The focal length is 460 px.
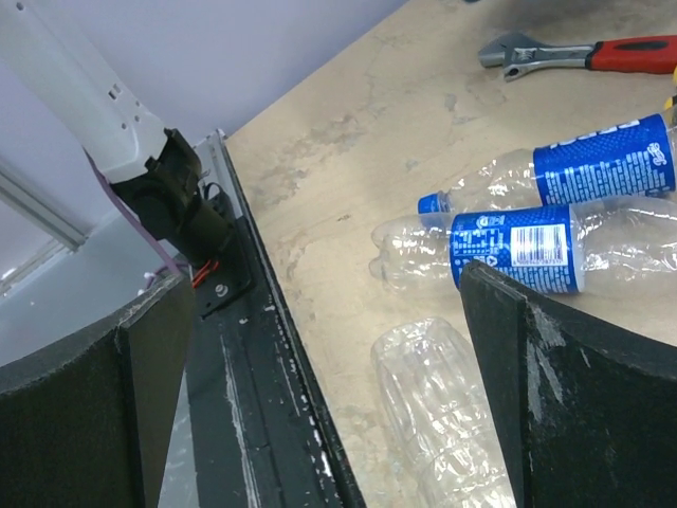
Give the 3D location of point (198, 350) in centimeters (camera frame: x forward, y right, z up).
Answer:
(44.6, -13.9, -9.6)

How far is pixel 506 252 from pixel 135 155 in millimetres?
327

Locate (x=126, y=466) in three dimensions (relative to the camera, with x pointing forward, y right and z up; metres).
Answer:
(0.098, -0.047, -0.047)

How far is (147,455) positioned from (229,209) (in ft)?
1.614

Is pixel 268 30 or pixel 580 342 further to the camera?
pixel 268 30

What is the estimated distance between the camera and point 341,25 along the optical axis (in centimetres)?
72.2

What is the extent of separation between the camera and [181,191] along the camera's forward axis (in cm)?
45.5

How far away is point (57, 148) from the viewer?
690mm

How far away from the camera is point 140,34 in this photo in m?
0.640

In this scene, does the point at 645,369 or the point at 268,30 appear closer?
the point at 645,369

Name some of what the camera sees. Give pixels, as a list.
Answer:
- crushed clear bottle [444,413]

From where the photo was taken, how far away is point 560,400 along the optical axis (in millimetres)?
86

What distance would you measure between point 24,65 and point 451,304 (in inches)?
15.02

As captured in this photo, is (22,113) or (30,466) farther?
(22,113)

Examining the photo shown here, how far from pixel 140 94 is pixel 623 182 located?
2.094 feet

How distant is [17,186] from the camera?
2.267ft

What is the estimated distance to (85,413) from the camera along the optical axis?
81 mm

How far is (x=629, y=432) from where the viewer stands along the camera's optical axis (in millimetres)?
68
